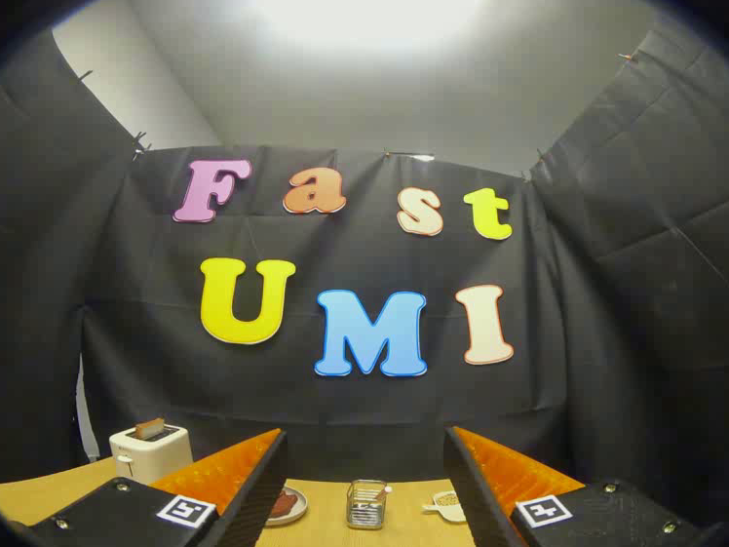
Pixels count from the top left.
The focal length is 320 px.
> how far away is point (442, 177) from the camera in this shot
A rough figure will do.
It's 46 in away.
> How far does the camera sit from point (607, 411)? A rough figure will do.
I'd estimate 22 in.
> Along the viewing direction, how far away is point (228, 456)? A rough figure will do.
It's about 4 in away.
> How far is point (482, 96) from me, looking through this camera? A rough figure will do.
It's roughly 82 in from the lens.
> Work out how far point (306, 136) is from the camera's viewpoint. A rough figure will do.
108 in, roughly.
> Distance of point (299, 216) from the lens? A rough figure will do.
42 in.
